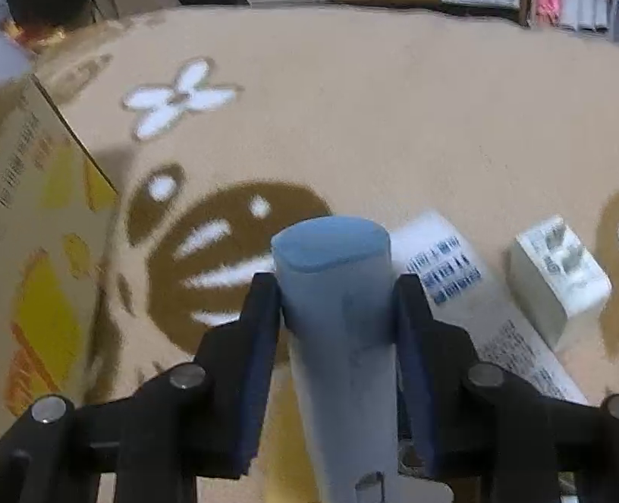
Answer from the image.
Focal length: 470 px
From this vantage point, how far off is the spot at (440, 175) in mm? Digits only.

260

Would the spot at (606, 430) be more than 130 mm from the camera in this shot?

No

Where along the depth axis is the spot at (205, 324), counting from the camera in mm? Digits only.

243

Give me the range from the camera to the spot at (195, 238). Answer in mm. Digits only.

269

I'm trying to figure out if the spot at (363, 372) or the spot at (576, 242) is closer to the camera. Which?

spot at (363, 372)

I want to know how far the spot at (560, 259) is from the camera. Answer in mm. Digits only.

171

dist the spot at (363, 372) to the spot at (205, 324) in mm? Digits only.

141

